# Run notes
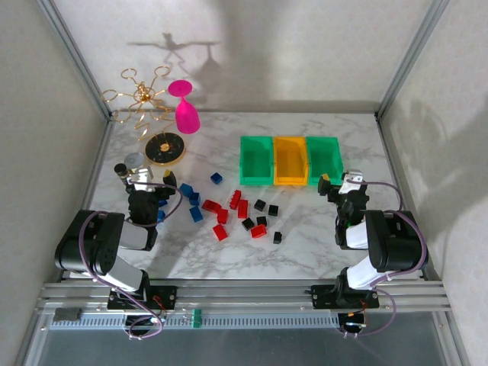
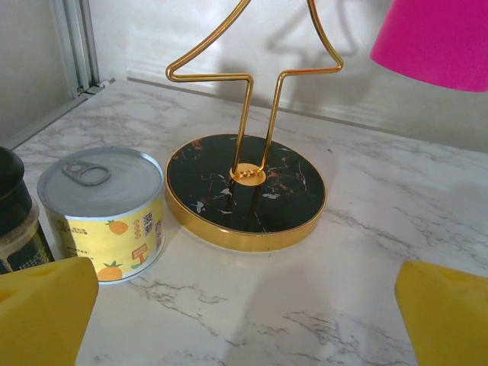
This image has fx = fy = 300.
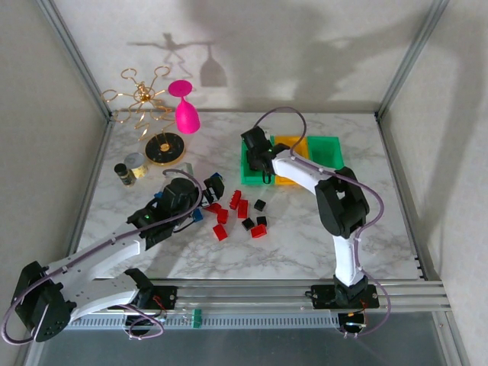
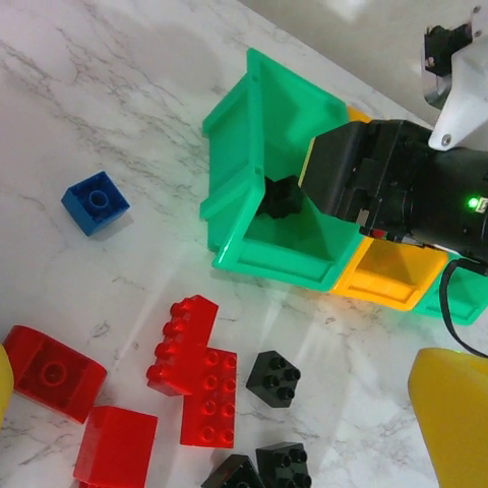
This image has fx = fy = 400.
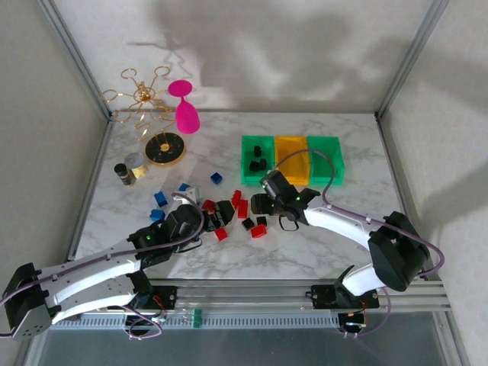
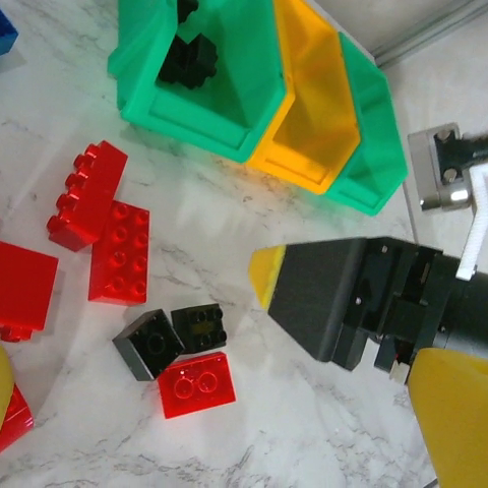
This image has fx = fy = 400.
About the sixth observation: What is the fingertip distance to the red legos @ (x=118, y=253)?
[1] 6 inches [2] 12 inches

[1]

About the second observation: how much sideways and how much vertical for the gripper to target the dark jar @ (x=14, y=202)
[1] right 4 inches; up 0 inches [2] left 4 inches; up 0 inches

[2]

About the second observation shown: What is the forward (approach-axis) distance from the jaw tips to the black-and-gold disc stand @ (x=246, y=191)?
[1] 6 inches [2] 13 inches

[1]

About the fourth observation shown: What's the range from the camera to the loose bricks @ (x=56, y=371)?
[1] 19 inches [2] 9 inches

[2]

